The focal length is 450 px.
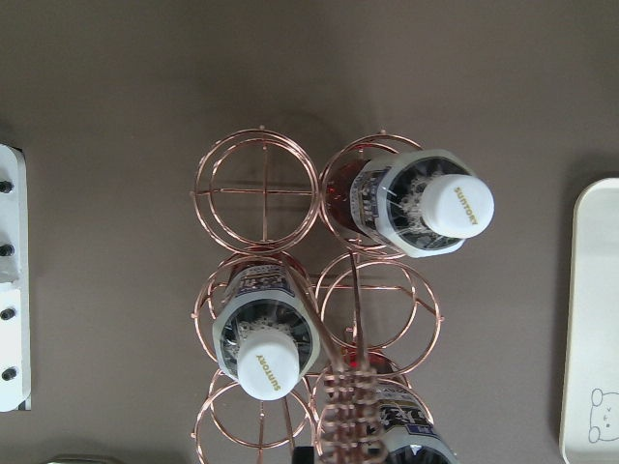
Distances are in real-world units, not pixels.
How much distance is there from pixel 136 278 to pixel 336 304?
0.20 m

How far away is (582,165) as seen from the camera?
44.2 cm

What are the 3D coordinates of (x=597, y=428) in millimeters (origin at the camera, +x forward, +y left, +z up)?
(471, -302, -205)

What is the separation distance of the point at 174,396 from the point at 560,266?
411 millimetres

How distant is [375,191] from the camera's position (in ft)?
0.94

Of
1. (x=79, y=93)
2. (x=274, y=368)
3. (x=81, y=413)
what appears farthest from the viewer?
(x=81, y=413)

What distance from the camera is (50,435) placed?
1.494 ft

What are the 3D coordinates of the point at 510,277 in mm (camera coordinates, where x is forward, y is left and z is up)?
(452, -201, -44)

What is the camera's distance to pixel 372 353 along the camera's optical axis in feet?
1.48

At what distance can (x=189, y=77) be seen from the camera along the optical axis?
0.42 meters

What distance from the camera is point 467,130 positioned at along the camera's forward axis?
0.44 m

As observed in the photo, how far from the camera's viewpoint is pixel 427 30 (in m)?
0.43

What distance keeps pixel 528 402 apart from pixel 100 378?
17.28 inches

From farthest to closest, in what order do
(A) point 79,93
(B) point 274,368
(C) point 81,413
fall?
1. (C) point 81,413
2. (A) point 79,93
3. (B) point 274,368

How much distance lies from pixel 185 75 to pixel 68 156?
13.5cm

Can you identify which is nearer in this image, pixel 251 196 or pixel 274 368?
pixel 274 368

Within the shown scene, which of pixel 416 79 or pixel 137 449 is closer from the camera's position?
pixel 416 79

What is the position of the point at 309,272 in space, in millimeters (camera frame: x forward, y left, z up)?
(446, 0, -37)

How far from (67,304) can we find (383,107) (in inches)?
14.30

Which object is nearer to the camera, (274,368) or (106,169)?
(274,368)

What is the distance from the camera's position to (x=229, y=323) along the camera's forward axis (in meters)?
0.28

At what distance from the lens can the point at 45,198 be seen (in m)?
0.43

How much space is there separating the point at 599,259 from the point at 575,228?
4.4cm
